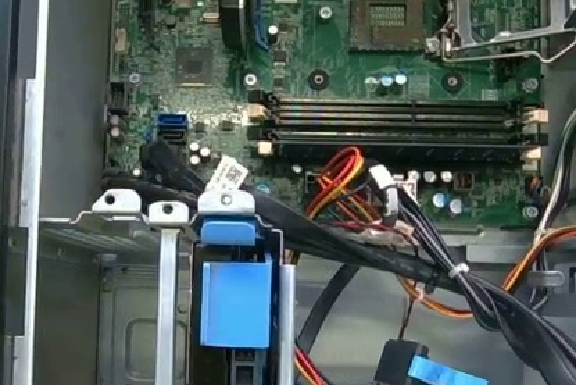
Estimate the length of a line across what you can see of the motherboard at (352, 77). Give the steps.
Real span ≈ 24.3 cm
Endpoints: (111, 77), (541, 77)
Span in the image = 541 - 111 = 430 px
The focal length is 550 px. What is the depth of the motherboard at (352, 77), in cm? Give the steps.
Distance from the camera = focal length · real span / span in the image = 550 · 24.3 / 430 = 31.1 cm
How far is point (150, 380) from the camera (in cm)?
32.2
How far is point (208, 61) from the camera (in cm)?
31.5
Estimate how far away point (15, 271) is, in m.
0.160
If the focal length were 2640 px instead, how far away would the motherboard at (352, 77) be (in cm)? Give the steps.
Distance from the camera = focal length · real span / span in the image = 2640 · 24.3 / 430 = 149.2 cm
